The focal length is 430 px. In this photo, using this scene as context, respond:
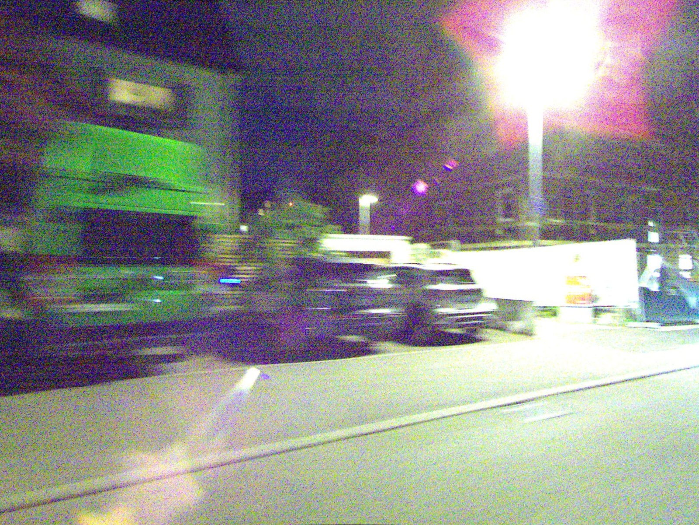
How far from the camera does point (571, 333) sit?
994 centimetres

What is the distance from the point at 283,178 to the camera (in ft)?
42.5

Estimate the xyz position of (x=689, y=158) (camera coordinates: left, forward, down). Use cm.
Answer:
(-1707, 2151, -503)

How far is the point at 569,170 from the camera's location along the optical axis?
59.4ft

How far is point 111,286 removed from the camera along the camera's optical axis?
17.6 feet

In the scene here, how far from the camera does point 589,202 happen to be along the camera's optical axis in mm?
20639

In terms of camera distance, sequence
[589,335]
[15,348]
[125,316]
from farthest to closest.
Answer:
[589,335] → [15,348] → [125,316]

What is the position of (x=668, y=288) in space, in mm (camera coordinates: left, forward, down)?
(-9404, 12600, 754)

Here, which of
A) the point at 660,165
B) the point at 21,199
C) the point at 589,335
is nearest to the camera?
the point at 21,199

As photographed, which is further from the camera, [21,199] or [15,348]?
[21,199]

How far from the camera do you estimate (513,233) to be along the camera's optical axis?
19069 millimetres

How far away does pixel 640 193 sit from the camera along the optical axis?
22564mm

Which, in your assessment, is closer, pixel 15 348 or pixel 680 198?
pixel 15 348

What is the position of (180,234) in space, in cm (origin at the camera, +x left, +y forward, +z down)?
(233, 597, -36)

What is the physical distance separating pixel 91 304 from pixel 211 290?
4.87ft

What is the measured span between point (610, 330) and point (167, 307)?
10.2 m

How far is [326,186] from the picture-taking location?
140 feet

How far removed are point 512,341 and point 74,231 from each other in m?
7.82

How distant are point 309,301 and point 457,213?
16.4 metres

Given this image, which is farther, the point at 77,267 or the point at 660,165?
the point at 660,165

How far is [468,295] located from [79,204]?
22.7ft

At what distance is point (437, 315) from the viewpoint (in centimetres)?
843

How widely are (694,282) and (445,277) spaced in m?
10.0
